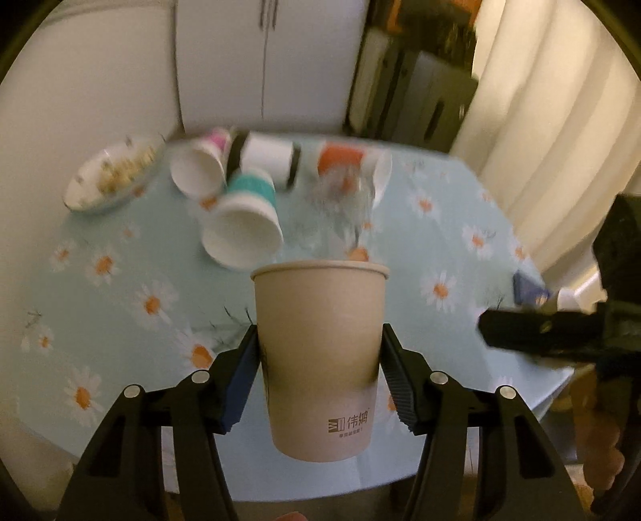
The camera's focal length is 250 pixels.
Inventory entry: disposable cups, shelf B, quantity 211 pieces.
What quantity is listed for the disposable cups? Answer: 211 pieces
is the camera less than 13 cm away from the beige paper cup at <320, 340> Answer: Yep.
Which is the closer of the two, the surface at <306, 194> or the surface at <113, 264>? Answer: The surface at <113, 264>.
Find the distance between the daisy tablecloth at <120, 305> and the camera. No need to be exact. Answer: Approximately 19 cm.
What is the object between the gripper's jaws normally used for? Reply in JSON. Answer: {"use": "holding drinks"}
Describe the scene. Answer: A black gripper is around an upright cup above a table with a light blue floral cloth. Several other cups lie on their sides further back, near a bowl with pale contents. Behind the table are white cabinet doors and a pale curtain.
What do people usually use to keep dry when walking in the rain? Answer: An umbrella or raincoat
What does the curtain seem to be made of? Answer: It seems to be made of fabric.
